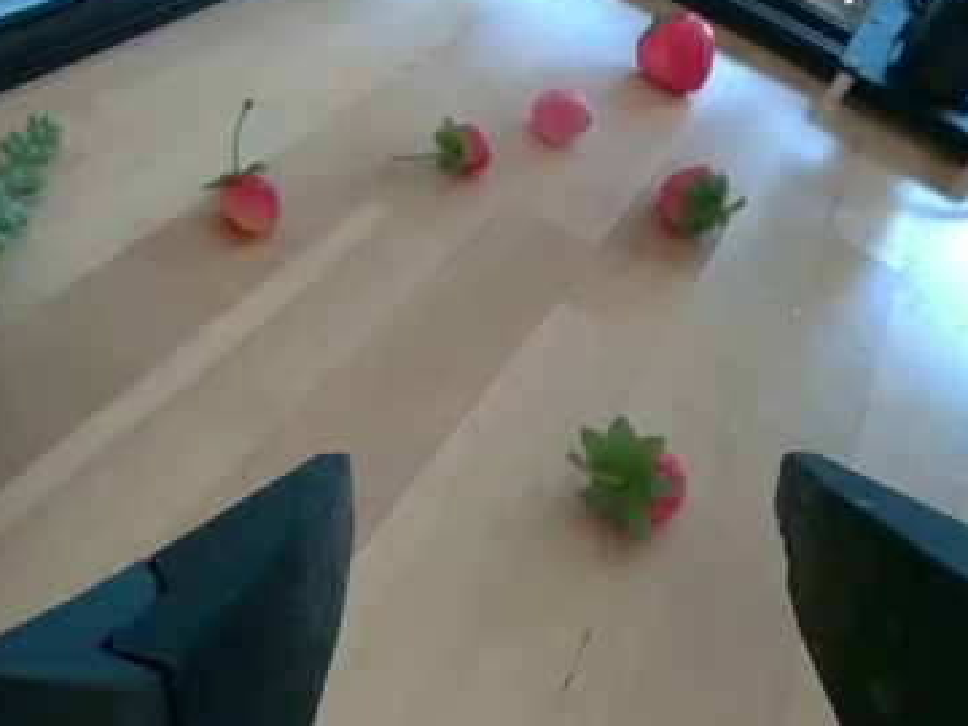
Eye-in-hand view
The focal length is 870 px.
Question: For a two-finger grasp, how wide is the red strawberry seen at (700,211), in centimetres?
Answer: About 3.6 cm across.

